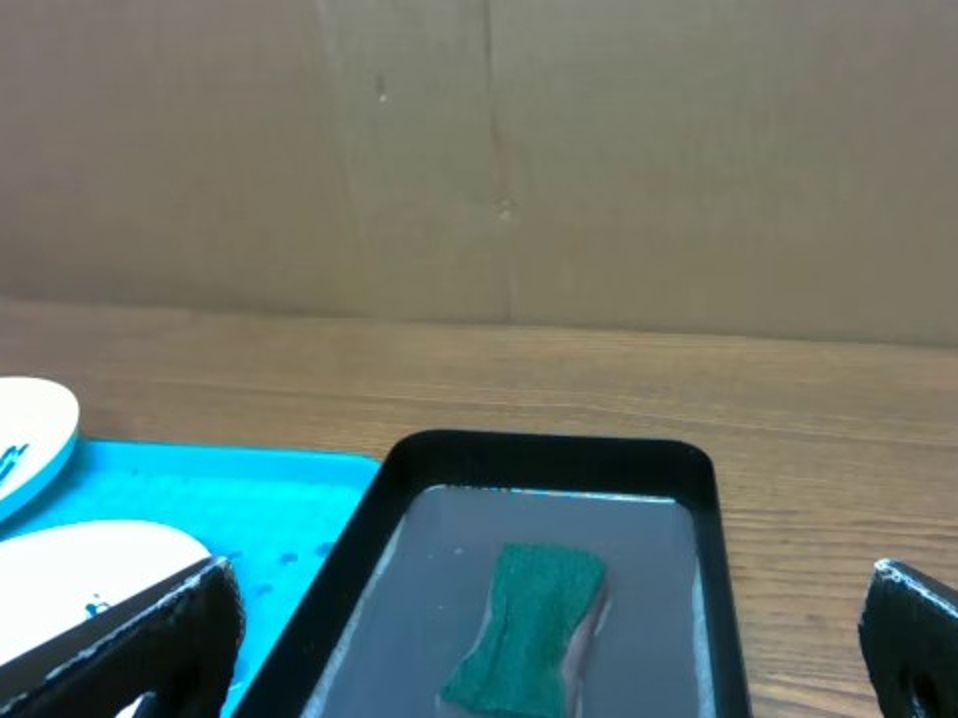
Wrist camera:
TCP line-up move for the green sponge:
left: 1 centimetre; down: 16 centimetres
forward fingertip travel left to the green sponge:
11 centimetres
